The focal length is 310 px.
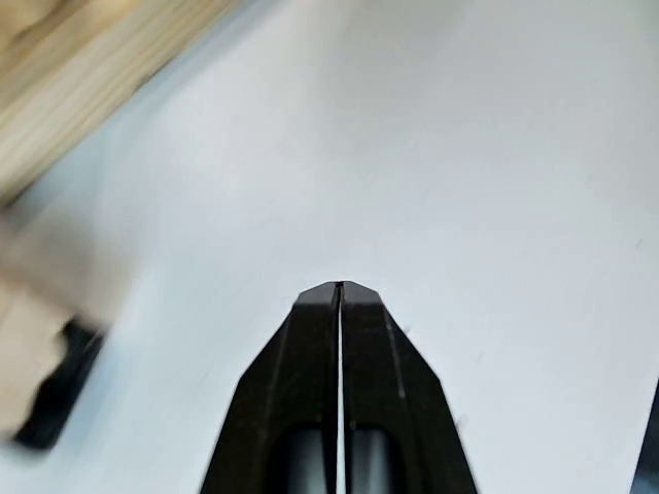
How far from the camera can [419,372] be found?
0.199 ft

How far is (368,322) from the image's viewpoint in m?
0.07

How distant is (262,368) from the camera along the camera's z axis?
62 millimetres

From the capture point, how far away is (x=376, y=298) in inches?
3.07
